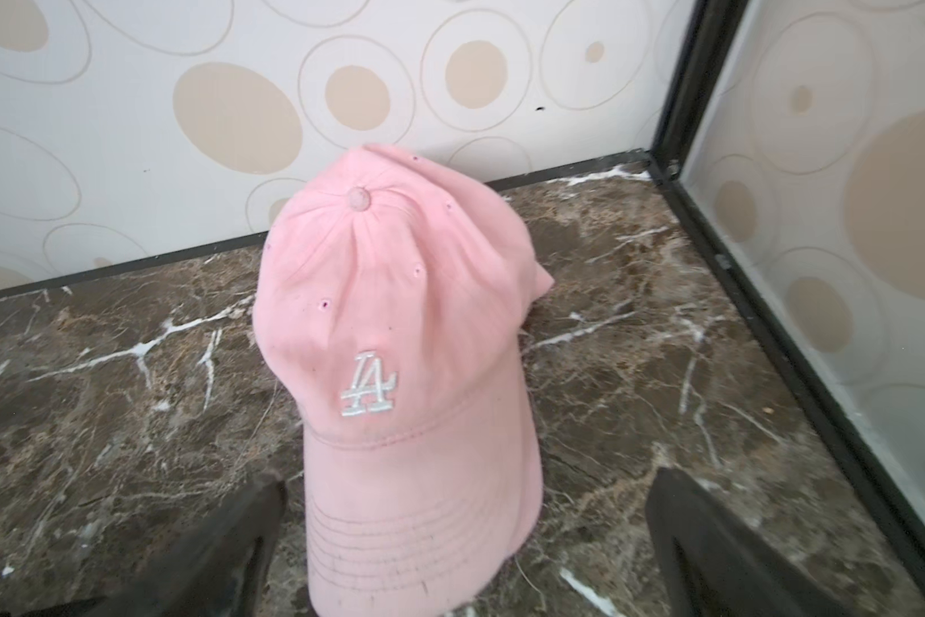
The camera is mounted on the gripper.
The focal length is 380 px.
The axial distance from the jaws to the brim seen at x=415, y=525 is 5.3 centimeters.
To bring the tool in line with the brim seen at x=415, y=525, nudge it left.
